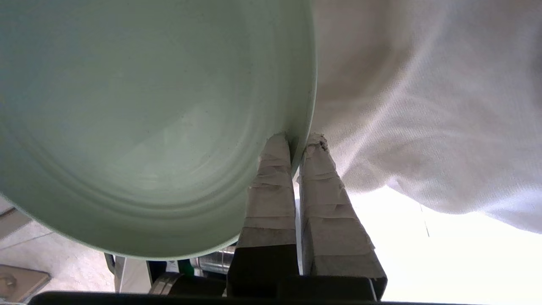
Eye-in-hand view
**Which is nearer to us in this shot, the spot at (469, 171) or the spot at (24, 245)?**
spot at (469, 171)

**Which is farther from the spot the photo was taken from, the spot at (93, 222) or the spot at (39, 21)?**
spot at (93, 222)

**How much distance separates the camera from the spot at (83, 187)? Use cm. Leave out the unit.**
19.8

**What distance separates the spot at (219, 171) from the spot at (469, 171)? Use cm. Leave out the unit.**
15.7

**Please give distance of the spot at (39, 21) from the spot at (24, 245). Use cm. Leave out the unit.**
126.6

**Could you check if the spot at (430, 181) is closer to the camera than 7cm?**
No.

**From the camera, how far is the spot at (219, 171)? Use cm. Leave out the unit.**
19.3

